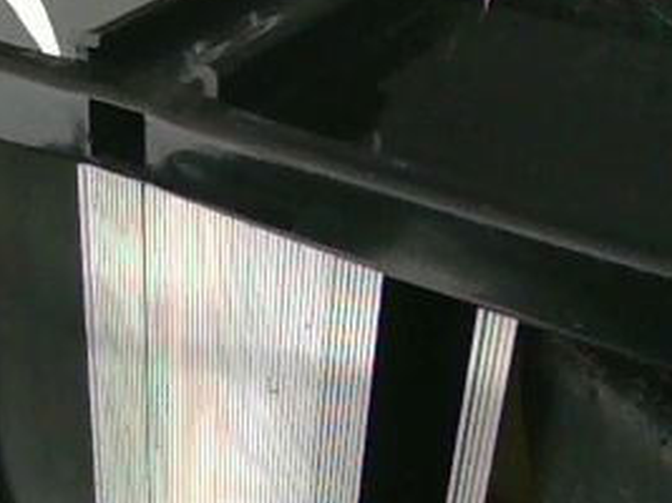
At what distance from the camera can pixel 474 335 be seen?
0.12m

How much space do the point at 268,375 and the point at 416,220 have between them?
0.130ft

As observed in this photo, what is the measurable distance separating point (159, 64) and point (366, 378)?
0.04 meters

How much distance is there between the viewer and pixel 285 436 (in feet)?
0.46

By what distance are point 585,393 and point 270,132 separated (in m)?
0.04

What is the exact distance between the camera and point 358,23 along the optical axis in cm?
14.2

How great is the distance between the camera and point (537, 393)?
12.2 cm

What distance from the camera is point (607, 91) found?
0.14m

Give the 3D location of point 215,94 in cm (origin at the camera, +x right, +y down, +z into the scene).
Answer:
(-1.3, -1.7, 11.6)

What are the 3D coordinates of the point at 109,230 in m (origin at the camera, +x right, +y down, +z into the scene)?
(-0.028, -0.003, 0.133)

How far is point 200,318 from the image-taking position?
0.13 m

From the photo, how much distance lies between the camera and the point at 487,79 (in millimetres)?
142

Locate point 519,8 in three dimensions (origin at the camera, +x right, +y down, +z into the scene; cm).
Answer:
(2.7, -3.7, 16.6)

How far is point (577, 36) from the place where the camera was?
15.6cm

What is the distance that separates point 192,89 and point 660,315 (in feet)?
0.17

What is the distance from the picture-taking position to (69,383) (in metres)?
0.15
